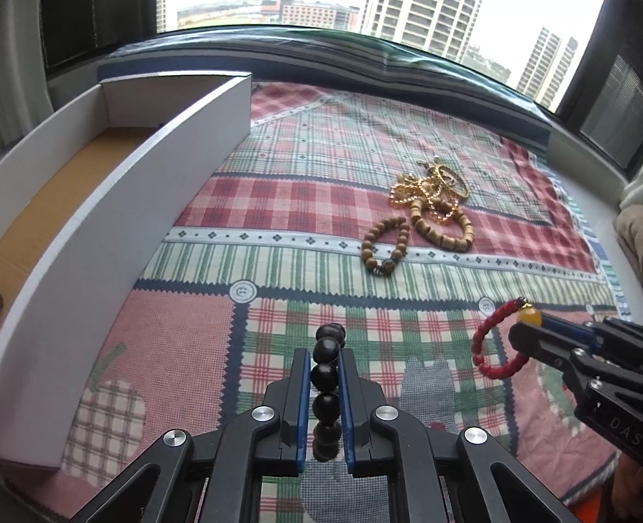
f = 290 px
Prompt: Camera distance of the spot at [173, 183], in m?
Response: 0.248 m.

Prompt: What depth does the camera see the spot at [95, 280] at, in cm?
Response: 16.7 cm.

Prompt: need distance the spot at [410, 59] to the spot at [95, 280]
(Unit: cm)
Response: 66.5 cm.

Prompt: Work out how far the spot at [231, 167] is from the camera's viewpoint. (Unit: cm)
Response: 33.8 cm.

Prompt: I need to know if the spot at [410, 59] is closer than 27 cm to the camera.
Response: No.

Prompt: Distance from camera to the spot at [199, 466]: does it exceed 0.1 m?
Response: No.

